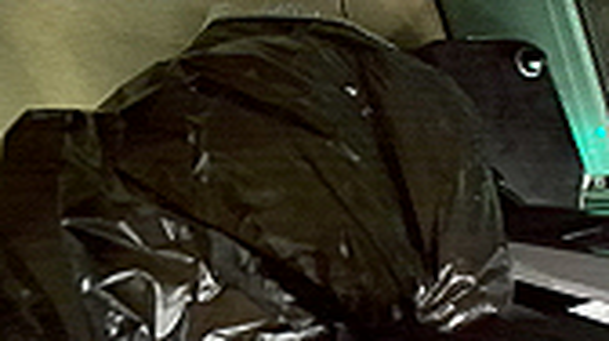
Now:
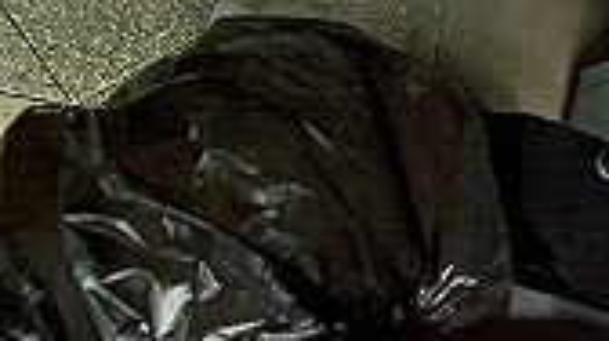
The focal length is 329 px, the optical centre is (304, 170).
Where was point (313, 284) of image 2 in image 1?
moved
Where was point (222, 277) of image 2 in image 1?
moved
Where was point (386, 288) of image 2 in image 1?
moved
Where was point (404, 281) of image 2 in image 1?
moved
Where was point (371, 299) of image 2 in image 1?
moved
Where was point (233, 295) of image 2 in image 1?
moved
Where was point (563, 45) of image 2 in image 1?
out of view
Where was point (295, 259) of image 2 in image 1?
moved
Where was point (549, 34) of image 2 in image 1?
out of view
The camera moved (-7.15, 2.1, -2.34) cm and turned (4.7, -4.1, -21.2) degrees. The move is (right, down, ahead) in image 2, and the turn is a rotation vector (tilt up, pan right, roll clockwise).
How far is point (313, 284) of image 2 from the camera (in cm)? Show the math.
Same point in image 1: it moved, so can't triangulate
Depth: about 12.6 cm
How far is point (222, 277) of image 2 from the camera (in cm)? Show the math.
Same point in image 1: it moved, so can't triangulate
Depth: about 12.6 cm
